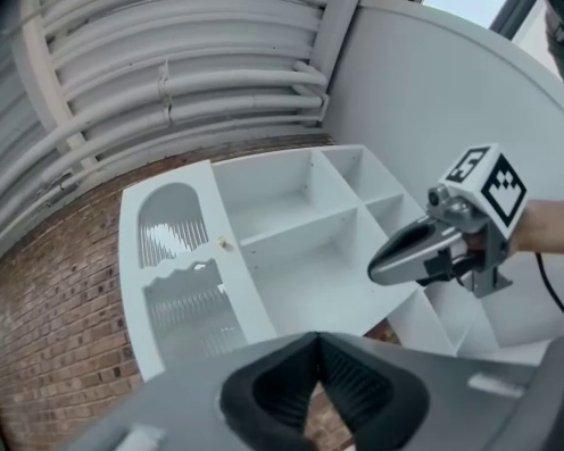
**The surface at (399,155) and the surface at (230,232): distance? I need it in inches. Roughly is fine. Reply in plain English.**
42 in

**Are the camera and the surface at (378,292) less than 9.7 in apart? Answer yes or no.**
No.

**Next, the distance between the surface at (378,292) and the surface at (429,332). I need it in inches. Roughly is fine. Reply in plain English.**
That's roughly 9 in.

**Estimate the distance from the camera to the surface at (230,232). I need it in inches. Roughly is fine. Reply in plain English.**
It's roughly 16 in from the lens.

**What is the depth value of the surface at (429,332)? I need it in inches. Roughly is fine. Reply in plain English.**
14 in, roughly.

